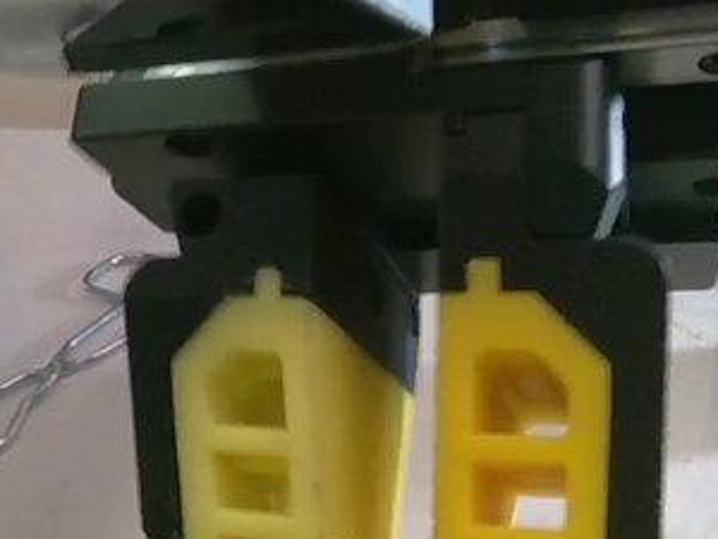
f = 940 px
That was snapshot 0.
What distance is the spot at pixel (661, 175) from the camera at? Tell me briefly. 13.2 centimetres, roughly.
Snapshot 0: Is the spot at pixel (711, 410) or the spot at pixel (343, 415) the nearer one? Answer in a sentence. The spot at pixel (343, 415) is closer.
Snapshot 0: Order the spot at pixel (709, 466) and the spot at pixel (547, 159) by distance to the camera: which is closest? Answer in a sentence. The spot at pixel (547, 159) is in front.
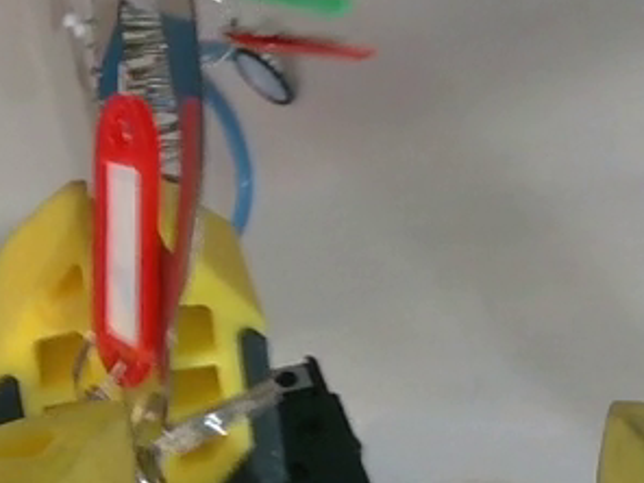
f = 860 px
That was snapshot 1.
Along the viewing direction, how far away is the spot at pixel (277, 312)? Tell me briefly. Roughly 59.7 centimetres.
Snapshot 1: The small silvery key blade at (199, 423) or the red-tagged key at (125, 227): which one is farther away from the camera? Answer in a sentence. The small silvery key blade is farther.
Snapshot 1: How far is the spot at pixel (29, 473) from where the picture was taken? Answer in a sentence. The spot at pixel (29, 473) sits about 7.7 centimetres away.
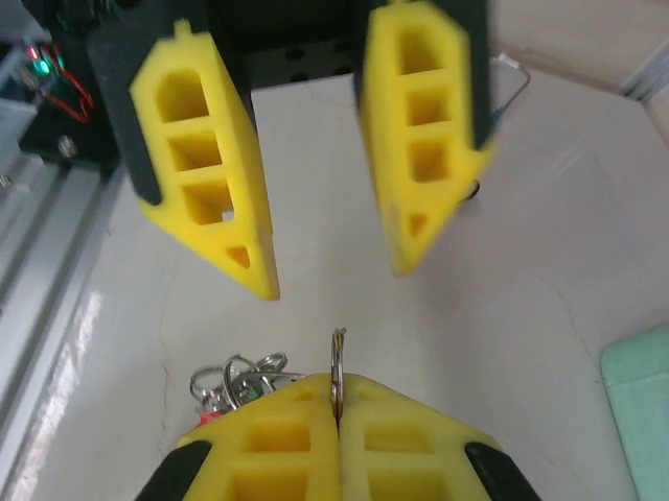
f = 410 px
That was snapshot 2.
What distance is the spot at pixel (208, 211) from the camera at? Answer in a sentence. The camera is 10.3 centimetres from the spot at pixel (208, 211).
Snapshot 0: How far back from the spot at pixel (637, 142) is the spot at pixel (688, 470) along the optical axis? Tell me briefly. Around 24.0 centimetres deeper.
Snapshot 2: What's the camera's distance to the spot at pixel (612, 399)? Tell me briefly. Looks like 33.9 centimetres.
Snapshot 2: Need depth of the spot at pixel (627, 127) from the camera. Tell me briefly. Maybe 61.9 centimetres.
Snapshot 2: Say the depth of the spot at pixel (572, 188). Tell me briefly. 49.4 centimetres.
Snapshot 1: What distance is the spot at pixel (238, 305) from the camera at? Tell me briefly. Maybe 17.3 centimetres.
